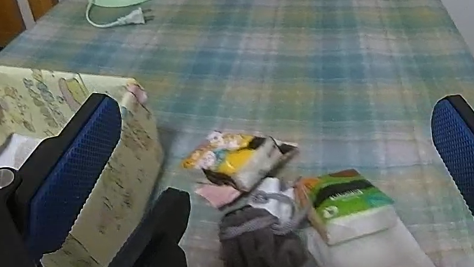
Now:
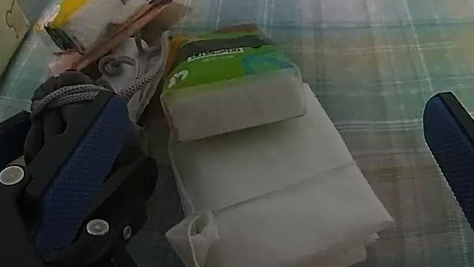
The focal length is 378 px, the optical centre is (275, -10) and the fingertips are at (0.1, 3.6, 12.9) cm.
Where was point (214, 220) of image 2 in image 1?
out of view
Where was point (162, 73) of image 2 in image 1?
[304, 203]
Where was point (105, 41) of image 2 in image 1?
[258, 182]
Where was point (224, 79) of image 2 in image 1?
[358, 211]
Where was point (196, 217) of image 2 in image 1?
out of view
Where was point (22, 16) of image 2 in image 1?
[161, 150]
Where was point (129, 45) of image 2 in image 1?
[271, 183]
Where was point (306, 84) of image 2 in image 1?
[394, 208]
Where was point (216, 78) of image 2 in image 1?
[354, 210]
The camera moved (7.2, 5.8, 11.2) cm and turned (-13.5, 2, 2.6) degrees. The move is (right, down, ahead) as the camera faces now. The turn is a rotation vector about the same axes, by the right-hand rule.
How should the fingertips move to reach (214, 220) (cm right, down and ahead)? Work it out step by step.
Match in image 1: out of view, so can't triangulate
Estimated depth: about 11.4 cm
Right of the camera: about -2.1 cm
Down from the camera: about 8.1 cm
From the fingertips = (right, down, depth) - fingertips = (-2.1, 8.1, 11.4) - (0.1, 3.6, 12.9) = (-2.2, 4.5, -1.5) cm
Would closing now pinch that exact spot? no
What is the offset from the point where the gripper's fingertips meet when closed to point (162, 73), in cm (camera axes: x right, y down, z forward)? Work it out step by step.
Match in image 1: (304, 203)
Lens distortion: too large to triangulate
Estimated depth: about 18.9 cm
Right of the camera: about -6.0 cm
Down from the camera: about 4.4 cm
From the fingertips = (right, down, depth) - fingertips = (-6.0, 4.4, 18.9) - (0.1, 3.6, 12.9) = (-6.1, 0.8, 6.0) cm
Would closing now pinch that exact spot? no
